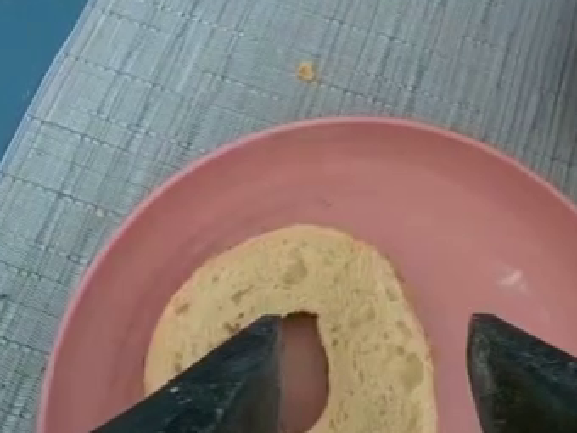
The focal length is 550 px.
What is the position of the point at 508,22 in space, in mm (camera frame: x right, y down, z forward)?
(96, -84, 236)

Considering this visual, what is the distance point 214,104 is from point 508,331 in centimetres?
15.9

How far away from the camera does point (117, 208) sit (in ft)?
0.683

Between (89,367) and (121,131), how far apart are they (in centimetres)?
9.3

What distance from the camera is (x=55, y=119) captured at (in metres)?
0.218

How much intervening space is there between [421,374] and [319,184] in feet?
0.263

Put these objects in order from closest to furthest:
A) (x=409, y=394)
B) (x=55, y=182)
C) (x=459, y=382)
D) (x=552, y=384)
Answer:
(x=552, y=384)
(x=409, y=394)
(x=459, y=382)
(x=55, y=182)

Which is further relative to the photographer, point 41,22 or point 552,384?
point 41,22

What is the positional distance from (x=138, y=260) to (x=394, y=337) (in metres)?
0.086

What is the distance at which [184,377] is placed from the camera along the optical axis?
3.08 inches

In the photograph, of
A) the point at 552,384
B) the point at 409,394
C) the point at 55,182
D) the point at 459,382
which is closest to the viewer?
the point at 552,384

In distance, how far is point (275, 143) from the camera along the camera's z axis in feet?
0.654

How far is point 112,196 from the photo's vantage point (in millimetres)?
209

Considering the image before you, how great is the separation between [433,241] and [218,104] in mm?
99

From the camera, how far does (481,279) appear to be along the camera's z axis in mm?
198

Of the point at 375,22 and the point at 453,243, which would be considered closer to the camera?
the point at 453,243

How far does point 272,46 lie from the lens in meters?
0.230

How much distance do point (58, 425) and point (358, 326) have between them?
9.1 cm

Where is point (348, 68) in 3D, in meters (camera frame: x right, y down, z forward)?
(0.025, -0.060, 0.228)

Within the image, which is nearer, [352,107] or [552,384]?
[552,384]

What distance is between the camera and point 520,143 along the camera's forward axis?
219 mm

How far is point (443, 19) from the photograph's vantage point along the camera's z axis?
0.236 metres

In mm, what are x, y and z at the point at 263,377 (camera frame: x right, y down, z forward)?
(-4, 25, 85)
